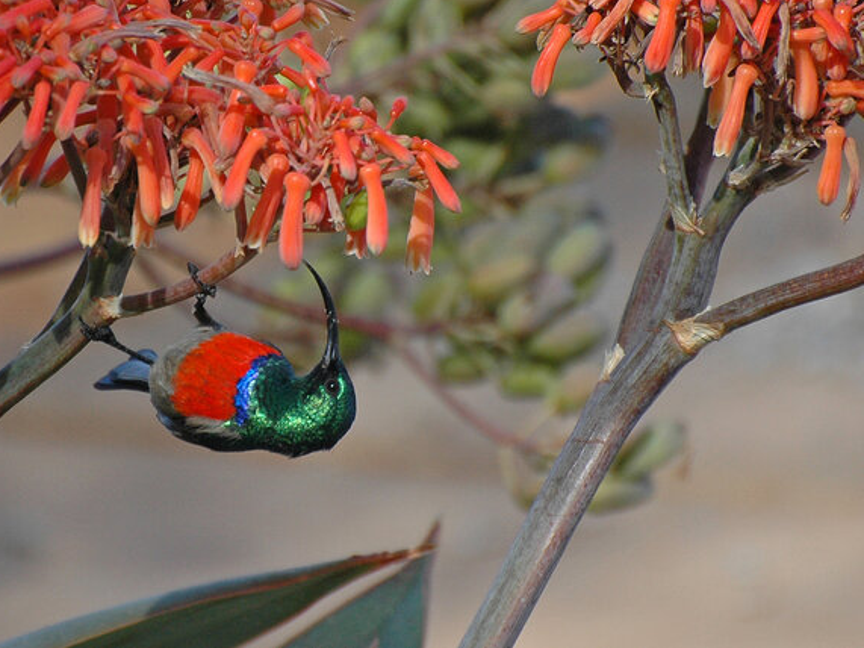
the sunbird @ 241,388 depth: 530 mm.
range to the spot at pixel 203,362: 531 mm.
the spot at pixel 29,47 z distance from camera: 458 mm.
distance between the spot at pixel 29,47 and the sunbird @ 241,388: 118 mm.
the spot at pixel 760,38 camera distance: 471 mm.
